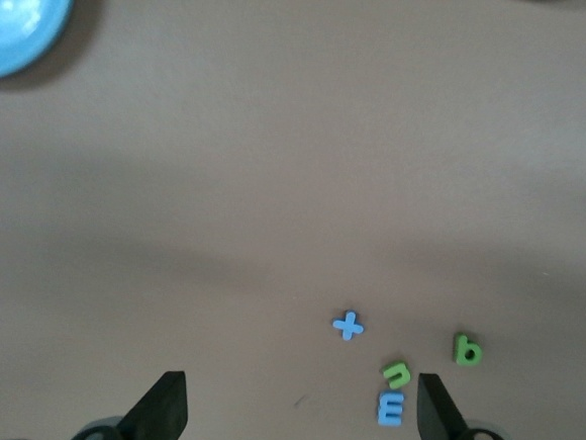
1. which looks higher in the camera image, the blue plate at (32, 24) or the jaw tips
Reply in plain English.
In the camera image, the blue plate at (32, 24) appears higher than the jaw tips.
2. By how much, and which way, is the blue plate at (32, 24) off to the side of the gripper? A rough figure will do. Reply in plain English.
233 mm left to line up with the blue plate at (32, 24).
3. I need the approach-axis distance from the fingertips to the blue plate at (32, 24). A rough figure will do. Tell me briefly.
The blue plate at (32, 24) is 180 mm ahead.
